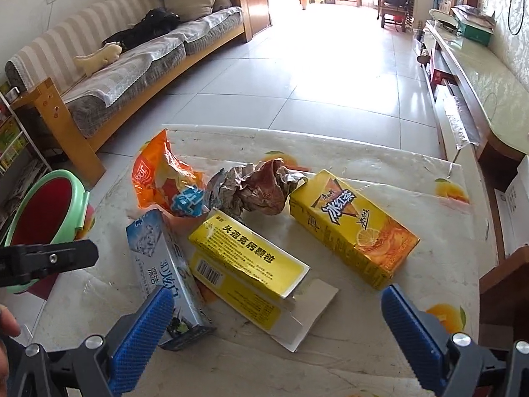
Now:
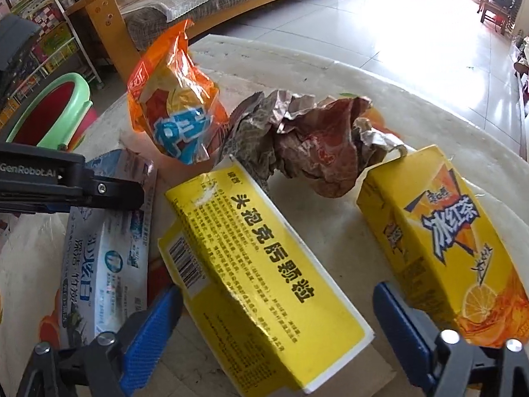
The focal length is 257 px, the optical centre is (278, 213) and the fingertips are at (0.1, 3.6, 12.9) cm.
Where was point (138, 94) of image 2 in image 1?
[149, 182]
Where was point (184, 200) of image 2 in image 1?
[200, 237]
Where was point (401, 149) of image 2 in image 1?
[304, 179]
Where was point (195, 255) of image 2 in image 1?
[213, 265]
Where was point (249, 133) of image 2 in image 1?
[226, 193]
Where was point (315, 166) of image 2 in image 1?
[262, 201]
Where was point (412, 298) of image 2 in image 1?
[334, 249]
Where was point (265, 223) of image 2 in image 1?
[242, 235]
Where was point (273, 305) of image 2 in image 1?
[257, 268]
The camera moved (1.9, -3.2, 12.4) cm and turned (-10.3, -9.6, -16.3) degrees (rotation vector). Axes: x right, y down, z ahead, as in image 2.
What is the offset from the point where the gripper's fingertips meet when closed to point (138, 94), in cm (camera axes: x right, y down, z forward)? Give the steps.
Match in image 1: (149, 182)
Lens distortion: too large to triangulate
Depth ≈ 15.5 cm
Right of the camera ≈ -10.4 cm
Down from the camera ≈ -8.9 cm
Offset = (right, down, depth) - fingertips = (-10.4, -8.9, 15.5) - (0.1, 3.6, 12.9) = (-10.5, -12.5, 2.6) cm
Would closing now pinch that exact spot? no
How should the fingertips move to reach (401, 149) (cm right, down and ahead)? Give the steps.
Match in image 1: (304, 179)
Lens distortion: too large to triangulate
Depth ≈ 12.8 cm
Right of the camera ≈ 6.8 cm
Down from the camera ≈ -3.6 cm
Offset = (right, down, depth) - fingertips = (6.8, -3.6, 12.8) - (0.1, 3.6, 12.9) = (6.7, -7.2, -0.1) cm
Would closing now pinch that exact spot? no
